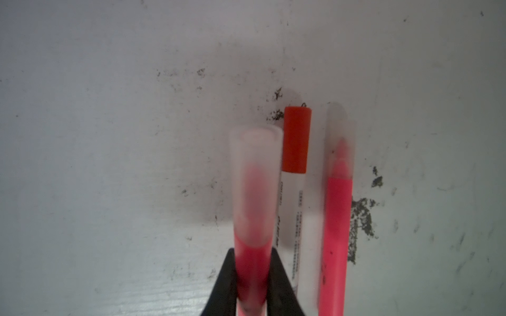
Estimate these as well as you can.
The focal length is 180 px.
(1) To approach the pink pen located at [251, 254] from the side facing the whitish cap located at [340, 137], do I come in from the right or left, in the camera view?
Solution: right
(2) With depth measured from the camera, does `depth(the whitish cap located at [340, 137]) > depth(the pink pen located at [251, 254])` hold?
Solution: yes
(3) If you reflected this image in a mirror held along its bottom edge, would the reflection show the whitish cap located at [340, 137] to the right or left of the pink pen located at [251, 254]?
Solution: right
